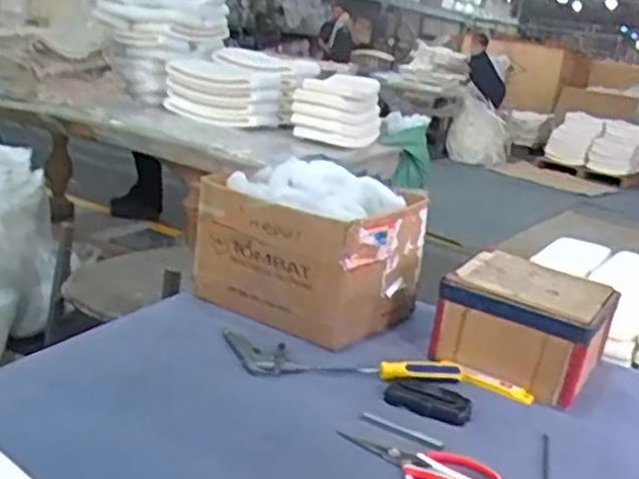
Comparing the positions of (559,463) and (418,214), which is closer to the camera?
(559,463)

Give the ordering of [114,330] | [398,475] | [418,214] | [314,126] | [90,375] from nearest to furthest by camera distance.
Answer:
[398,475]
[90,375]
[114,330]
[418,214]
[314,126]

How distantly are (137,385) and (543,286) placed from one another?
0.59m

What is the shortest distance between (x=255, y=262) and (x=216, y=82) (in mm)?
1681

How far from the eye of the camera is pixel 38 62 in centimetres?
267.0

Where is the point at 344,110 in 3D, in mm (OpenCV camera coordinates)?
(90, -457, 2599)

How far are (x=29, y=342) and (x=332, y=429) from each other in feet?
6.70

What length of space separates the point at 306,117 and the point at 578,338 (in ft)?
5.79

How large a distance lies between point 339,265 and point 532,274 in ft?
1.03

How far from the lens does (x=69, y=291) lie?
1985 millimetres

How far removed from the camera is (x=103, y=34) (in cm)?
274.7

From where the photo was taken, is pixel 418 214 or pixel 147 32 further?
pixel 147 32

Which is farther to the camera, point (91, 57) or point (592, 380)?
point (91, 57)

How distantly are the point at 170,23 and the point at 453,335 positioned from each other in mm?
1874

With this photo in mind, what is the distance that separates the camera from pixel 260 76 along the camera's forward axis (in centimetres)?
267.5

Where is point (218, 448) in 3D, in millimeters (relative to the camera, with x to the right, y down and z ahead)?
(-111, 229, 800)

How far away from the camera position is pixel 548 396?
3.272 ft

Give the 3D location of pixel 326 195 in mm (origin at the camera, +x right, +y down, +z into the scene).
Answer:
(11, -65, 1099)

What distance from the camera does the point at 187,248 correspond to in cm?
231.5

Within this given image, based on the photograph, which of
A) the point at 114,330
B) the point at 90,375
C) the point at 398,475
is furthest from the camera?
the point at 114,330

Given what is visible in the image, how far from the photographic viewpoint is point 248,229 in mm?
1067

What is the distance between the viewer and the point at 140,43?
8.844ft

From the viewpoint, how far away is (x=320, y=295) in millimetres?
1030
